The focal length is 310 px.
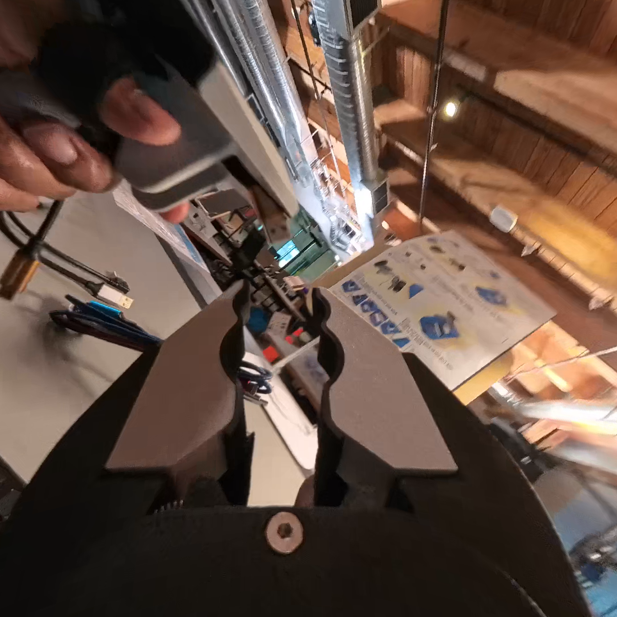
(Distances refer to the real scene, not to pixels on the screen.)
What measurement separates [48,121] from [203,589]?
0.555 feet

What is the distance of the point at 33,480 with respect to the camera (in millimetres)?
56

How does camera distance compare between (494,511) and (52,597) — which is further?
(494,511)

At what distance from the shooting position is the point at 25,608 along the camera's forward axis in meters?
0.041

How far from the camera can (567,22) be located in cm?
224.9

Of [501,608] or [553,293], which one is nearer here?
[501,608]

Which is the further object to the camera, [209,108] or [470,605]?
[209,108]

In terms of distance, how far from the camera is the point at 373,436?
2.81 inches

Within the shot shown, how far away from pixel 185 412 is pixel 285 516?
0.034 meters

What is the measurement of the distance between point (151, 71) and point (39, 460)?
0.191 metres

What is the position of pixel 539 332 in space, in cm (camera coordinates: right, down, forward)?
(330.7, 36.0, 482.6)

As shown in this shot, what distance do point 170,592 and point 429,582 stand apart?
0.037m

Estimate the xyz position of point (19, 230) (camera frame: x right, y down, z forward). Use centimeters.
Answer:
(-26.3, -7.0, 26.6)

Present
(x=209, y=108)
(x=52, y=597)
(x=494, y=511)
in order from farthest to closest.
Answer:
(x=209, y=108), (x=494, y=511), (x=52, y=597)

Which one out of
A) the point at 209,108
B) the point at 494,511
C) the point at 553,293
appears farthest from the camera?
the point at 553,293

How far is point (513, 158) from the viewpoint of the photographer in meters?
3.372

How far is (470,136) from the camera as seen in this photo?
361.8 centimetres

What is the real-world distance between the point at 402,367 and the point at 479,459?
2.9 centimetres

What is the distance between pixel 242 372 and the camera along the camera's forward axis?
19.8 centimetres

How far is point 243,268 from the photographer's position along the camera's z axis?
167.70 inches

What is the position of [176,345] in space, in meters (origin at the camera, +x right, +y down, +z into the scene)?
(-0.041, 0.011, 0.093)

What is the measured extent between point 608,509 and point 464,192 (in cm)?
551.2

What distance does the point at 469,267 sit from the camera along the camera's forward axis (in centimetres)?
69.7
